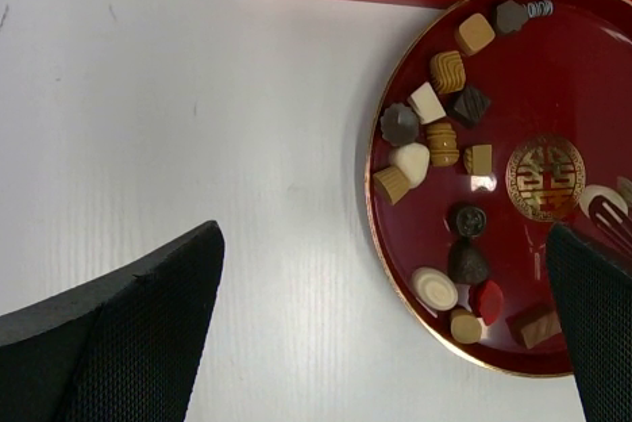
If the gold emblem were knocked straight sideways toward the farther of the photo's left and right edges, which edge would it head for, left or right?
left

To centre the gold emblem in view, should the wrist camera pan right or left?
right

